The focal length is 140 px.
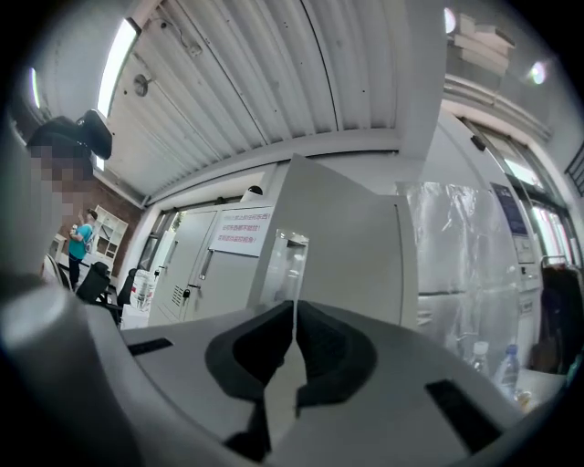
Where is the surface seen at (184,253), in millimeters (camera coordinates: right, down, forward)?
(-442, 76, 463)

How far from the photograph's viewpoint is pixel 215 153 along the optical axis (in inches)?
58.31

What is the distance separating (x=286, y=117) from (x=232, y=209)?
112.8cm

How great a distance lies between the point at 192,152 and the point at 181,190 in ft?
3.077

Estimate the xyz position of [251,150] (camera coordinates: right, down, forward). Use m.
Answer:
(-0.500, -0.946, 1.390)

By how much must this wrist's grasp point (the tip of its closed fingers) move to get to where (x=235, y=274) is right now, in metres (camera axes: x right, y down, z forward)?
(-0.151, 0.053, 0.235)

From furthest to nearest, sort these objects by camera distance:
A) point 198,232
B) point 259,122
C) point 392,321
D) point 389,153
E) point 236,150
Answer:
1. point 236,150
2. point 259,122
3. point 389,153
4. point 198,232
5. point 392,321

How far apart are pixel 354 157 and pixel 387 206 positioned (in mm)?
1007

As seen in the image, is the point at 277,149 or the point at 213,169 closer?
the point at 277,149

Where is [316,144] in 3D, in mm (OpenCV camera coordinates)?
(178, -770, 1057)

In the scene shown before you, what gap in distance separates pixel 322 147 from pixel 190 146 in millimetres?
1700

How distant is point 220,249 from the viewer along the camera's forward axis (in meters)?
0.396

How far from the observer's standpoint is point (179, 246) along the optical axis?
19.65 inches

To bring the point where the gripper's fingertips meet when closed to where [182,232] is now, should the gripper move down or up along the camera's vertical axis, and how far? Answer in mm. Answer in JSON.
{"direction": "up", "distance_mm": 62}

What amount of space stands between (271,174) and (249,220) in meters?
0.983

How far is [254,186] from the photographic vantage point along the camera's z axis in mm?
528

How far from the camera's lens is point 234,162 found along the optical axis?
4.602 feet

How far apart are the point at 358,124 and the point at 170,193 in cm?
333.2

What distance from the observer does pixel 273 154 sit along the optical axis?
1.219 metres

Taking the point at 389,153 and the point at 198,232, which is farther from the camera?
the point at 389,153

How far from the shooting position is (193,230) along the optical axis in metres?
0.503

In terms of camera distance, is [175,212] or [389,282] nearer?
[389,282]

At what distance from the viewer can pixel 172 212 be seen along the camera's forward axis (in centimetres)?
258.9

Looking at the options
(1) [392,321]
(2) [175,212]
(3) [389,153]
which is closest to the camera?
(1) [392,321]

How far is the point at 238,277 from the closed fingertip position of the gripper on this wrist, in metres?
0.273

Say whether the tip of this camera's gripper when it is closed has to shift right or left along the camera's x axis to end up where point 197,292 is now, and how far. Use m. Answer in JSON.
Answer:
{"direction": "left", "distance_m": 0.297}

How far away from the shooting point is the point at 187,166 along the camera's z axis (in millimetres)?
1727
